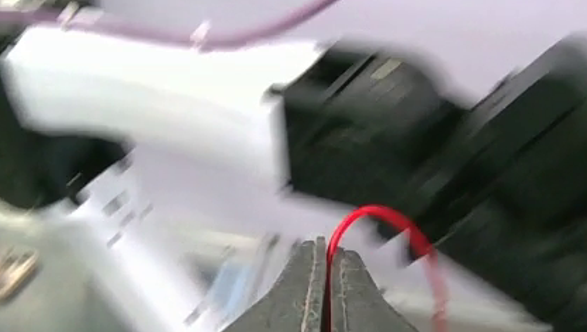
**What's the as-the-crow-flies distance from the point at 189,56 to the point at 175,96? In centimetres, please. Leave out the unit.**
2.3

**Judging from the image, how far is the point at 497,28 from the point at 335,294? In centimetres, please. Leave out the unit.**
54.9

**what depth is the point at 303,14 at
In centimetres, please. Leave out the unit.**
61.0

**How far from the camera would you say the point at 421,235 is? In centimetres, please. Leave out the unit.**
27.9

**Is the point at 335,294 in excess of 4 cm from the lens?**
yes

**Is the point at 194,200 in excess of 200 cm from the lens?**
no

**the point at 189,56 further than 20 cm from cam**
yes

